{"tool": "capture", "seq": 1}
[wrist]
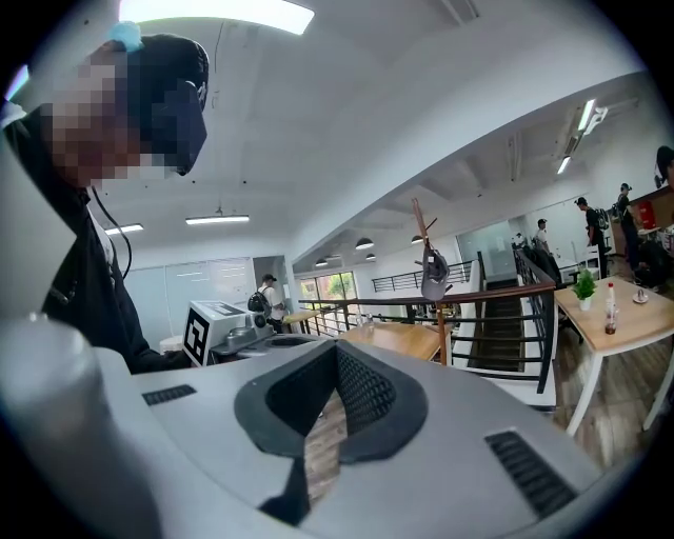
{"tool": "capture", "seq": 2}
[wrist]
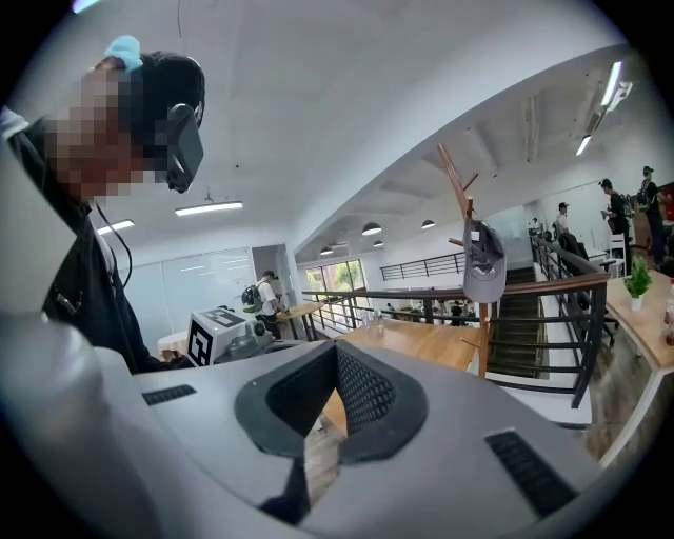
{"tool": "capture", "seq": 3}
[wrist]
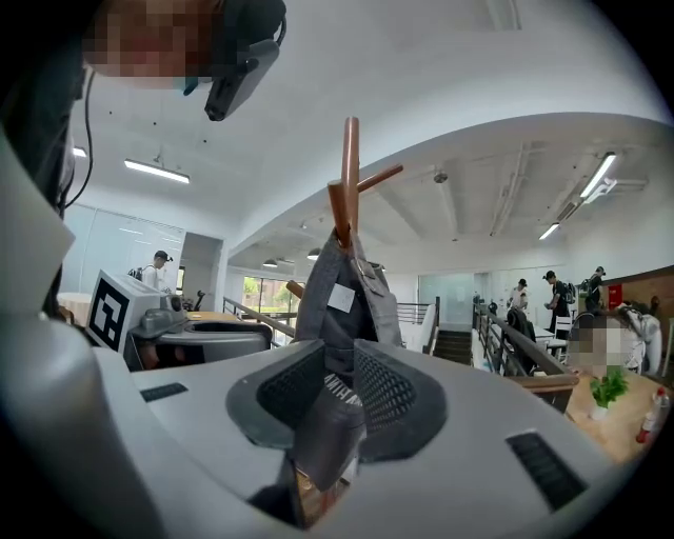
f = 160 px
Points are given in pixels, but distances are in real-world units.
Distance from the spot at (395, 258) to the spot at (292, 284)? 5.98 metres
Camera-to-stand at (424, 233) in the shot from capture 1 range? 0.84 metres
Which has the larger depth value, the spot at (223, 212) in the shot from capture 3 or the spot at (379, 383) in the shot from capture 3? the spot at (223, 212) in the shot from capture 3
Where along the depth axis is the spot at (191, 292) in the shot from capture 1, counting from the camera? 3.00 metres
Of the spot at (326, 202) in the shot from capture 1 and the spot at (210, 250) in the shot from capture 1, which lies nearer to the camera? the spot at (326, 202) in the shot from capture 1
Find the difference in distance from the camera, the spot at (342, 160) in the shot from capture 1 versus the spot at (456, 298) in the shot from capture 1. 1.06 metres
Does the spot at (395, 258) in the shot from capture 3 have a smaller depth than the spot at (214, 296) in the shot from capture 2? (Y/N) N
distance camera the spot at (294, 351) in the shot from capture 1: 0.09 metres
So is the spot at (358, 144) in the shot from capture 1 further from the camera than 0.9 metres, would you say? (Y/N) Y
